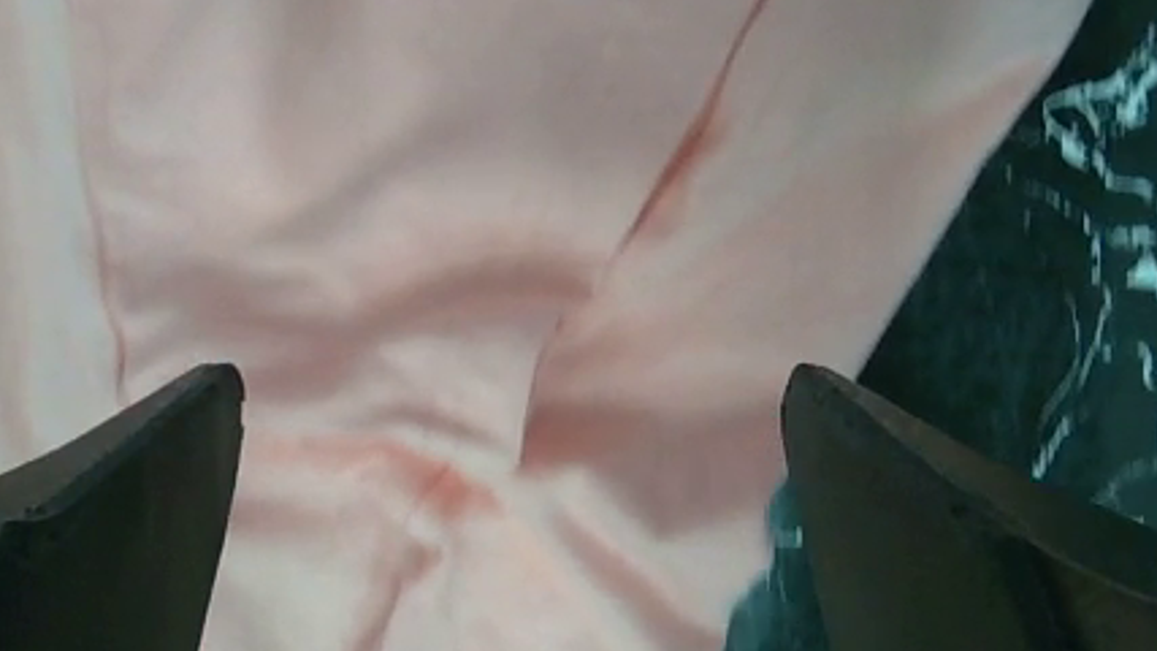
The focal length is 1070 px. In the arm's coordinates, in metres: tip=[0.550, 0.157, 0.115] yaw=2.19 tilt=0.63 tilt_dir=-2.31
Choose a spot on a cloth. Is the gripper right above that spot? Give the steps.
Cloth: pixel (475, 20)
Where the gripper would land: (580, 230)
Offset right in the picture ≈ -0.022 m
Offset up in the picture ≈ 0.048 m
Picture right, in the arm's axes = (cos(yaw), sin(yaw)) = (cos(2.19), sin(2.19)) = (-0.580, 0.814)
Picture up, in the arm's axes = (-sin(yaw), cos(yaw)) = (-0.814, -0.580)
Move = offset right × picture right + offset up × picture up = -0.022 × (-0.580, 0.814) + 0.048 × (-0.814, -0.580) = (-0.026, -0.046) m
New position = tip + move = (0.550, 0.157) + (-0.026, -0.046) = (0.524, 0.111) m
Distance to move = √((-0.026)² + (-0.046)²) = 0.053 m
Lined up (within 0.02 m)? 0.053 ≥ 0.02, so no
